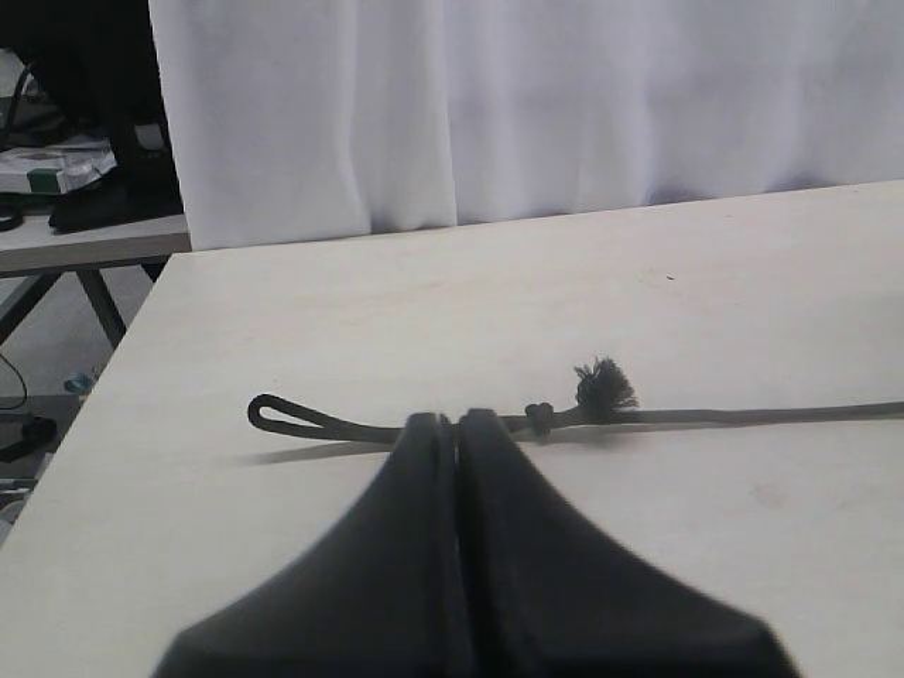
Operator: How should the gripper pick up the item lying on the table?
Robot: Close the jaws gently around it and lift slowly.
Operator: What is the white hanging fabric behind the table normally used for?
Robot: Screening off or covering an area
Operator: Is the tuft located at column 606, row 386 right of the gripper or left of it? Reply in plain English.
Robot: I'm going with right.
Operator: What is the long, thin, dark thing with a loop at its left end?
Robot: It is a dark cord with a knot and a frayed tuft.
